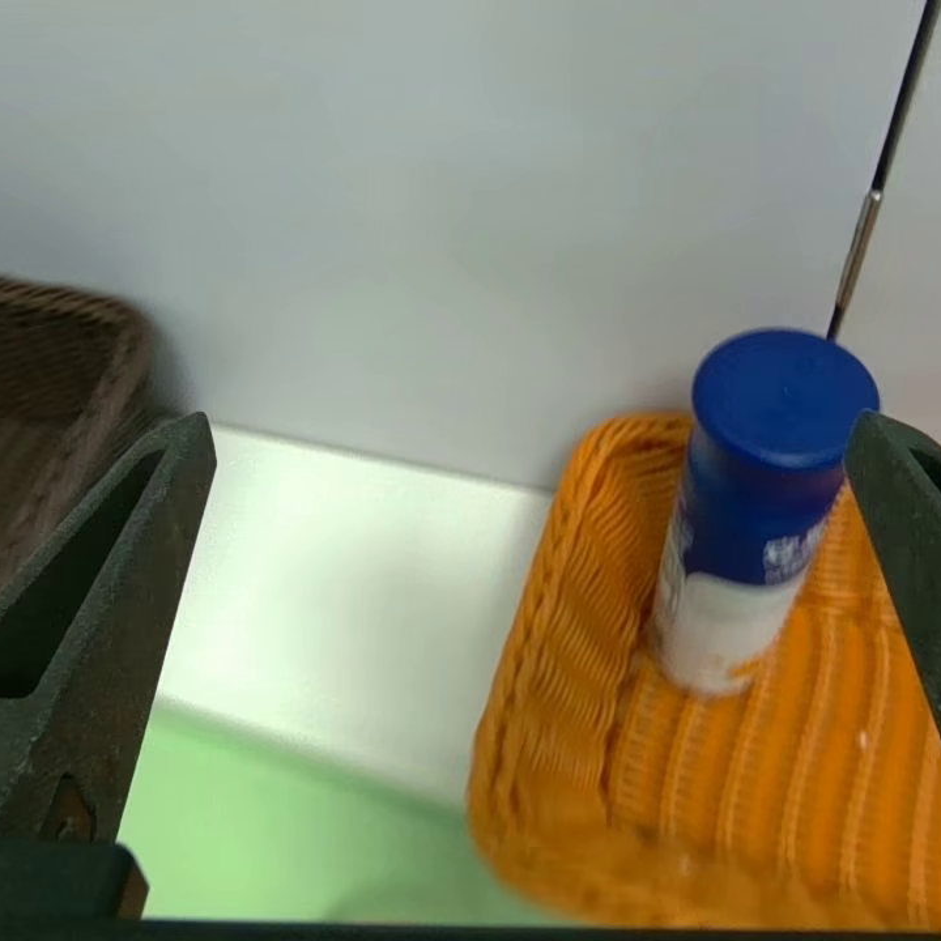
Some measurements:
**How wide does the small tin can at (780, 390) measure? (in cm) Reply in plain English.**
The real-world width of the small tin can at (780, 390) is close to 5 centimetres.

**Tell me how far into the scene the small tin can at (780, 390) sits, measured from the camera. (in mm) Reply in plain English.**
The small tin can at (780, 390) appears at a camera distance of 246 millimetres.

